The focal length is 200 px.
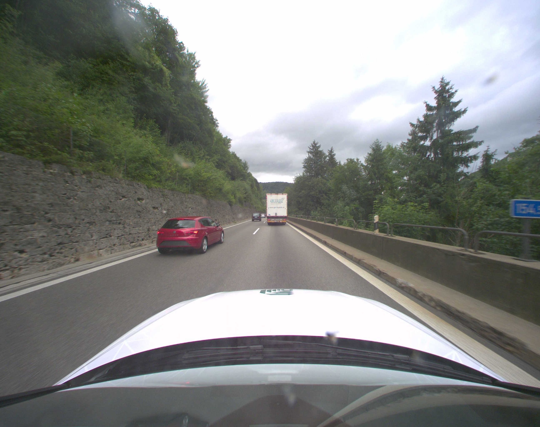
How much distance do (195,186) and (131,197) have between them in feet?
31.0

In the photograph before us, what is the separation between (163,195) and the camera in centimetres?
1230

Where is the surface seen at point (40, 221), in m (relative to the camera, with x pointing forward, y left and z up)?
(5.54, 6.40, -0.25)

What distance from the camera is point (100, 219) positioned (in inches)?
294

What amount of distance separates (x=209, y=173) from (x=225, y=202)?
851 centimetres

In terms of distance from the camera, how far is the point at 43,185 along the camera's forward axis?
584cm

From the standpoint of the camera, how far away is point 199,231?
24.2 ft

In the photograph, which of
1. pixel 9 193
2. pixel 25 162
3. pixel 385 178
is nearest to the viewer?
pixel 9 193

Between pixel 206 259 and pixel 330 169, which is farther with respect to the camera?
pixel 330 169

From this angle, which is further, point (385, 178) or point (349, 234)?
point (385, 178)

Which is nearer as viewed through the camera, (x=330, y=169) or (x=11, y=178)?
(x=11, y=178)

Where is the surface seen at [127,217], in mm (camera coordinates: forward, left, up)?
(8844, 6388, -241)

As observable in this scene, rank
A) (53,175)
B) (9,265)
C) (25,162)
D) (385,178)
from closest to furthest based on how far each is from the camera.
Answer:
(9,265) < (25,162) < (53,175) < (385,178)

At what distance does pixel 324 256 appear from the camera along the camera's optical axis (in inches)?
278

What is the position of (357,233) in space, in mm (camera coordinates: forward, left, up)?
(7917, -3293, -833)

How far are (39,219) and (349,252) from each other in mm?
9214

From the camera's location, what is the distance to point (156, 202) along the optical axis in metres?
11.5

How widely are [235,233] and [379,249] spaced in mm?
11271

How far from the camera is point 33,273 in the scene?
503 cm

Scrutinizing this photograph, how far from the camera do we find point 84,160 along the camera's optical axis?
25.3 feet

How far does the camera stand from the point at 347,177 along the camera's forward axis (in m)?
30.5

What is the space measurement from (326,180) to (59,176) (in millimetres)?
45638

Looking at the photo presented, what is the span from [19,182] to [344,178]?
35228mm
